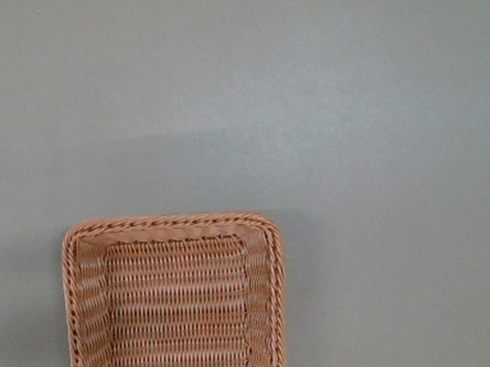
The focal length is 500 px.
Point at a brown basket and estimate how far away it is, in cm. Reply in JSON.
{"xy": [173, 297], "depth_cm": 61.2}
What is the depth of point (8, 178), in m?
0.600
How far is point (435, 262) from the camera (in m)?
0.607
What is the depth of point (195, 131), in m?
0.591
